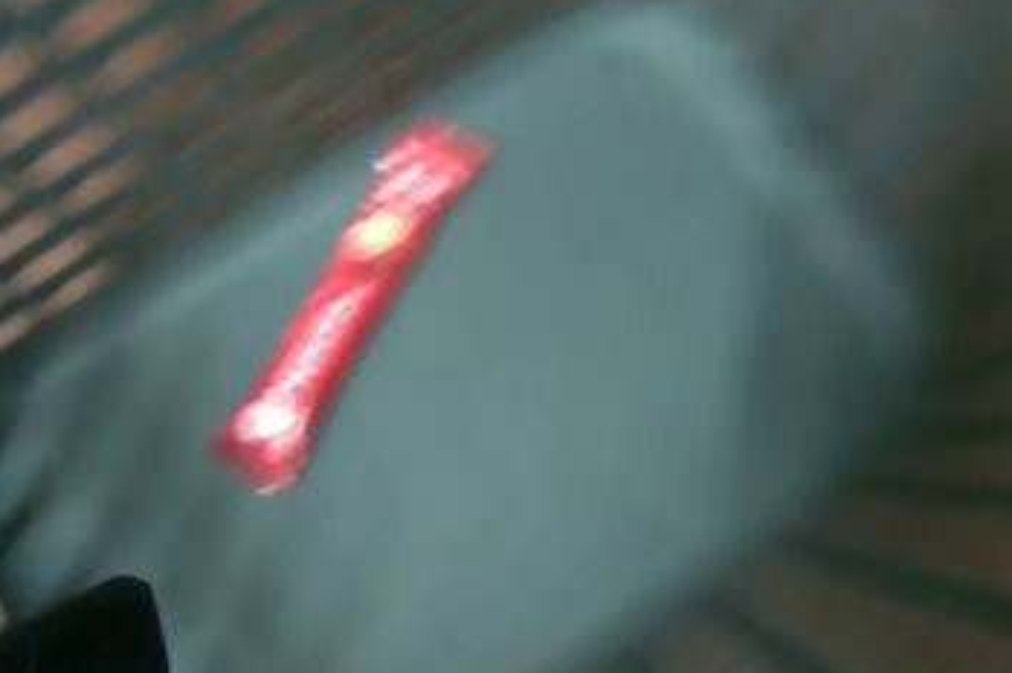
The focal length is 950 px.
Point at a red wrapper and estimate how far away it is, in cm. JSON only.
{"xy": [439, 155], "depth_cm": 39.3}
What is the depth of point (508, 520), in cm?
36.5
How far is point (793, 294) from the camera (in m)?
0.38
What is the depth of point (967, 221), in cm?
33.0
